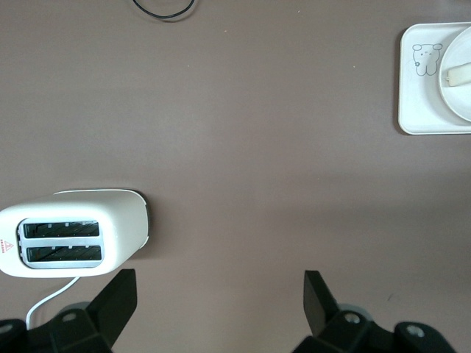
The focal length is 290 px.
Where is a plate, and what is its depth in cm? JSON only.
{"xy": [457, 93], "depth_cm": 58.7}
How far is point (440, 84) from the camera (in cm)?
58.1
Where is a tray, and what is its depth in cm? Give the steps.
Pixel: (419, 95)
Endpoints: (434, 23), (434, 134)
Span in pixels = 134 − 23 = 111 px
True span ≈ 22.2 cm
Depth = focal length × true span / span in pixels = 290 × 22.2 / 111 = 58.0 cm
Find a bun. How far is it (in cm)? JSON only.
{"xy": [456, 71], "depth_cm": 57.9}
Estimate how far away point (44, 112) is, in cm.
61.1
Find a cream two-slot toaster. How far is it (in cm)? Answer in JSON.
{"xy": [73, 232], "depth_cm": 52.1}
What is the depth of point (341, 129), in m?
0.604
